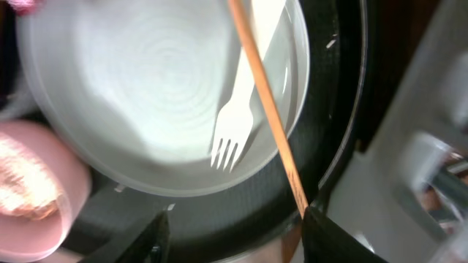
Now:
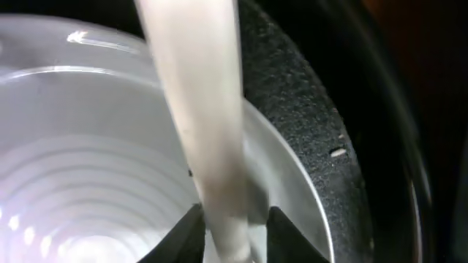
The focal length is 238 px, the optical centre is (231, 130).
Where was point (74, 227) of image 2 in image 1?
[168, 44]
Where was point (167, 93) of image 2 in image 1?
out of view
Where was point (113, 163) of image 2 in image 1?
[203, 10]
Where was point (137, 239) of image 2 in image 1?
[199, 63]
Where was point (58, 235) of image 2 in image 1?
[158, 46]
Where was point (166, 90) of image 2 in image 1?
out of view
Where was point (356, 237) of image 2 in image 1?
[323, 107]
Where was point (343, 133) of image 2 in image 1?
[337, 33]
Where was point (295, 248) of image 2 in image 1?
on the gripper
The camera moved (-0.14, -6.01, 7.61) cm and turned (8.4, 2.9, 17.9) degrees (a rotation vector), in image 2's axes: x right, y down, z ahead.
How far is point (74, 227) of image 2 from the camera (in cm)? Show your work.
Same point in image 1: (168, 44)
Lens distortion: small
Without the rotation = (168, 44) rotated by (-8.4, -2.9, -17.9) degrees = (140, 105)
Parallax in y = 105 - 227 = -122 px
Pixels from centre = 105 - 130 = -25 px
Depth = (focal length * move down - pixels from centre * move ahead) / parallax = (238 * (-6.01) - (-25) * 7.61) / (-122) = (-1430.38 - (-190.25)) / (-122) = -1240.13 / (-122) = 10.2 cm
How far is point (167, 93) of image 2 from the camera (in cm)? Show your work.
Same point in image 1: out of view, so can't triangulate
Depth by eye: about 8.7 cm
